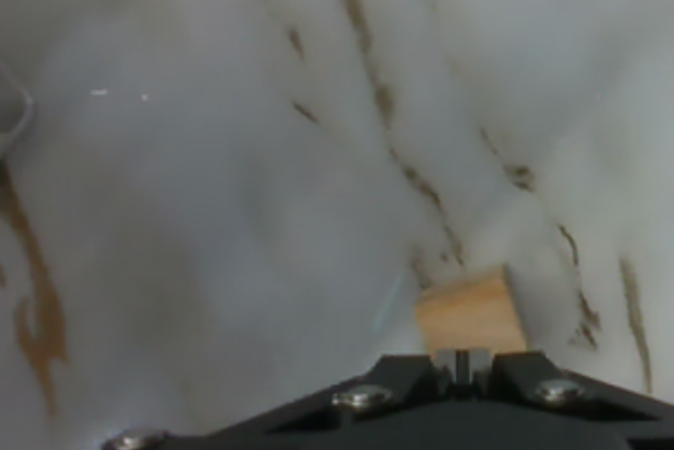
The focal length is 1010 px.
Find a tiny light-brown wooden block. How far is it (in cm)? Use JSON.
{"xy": [466, 313], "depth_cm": 30.9}
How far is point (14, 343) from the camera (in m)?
0.344
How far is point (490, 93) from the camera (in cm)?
33.8
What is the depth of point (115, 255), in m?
0.342
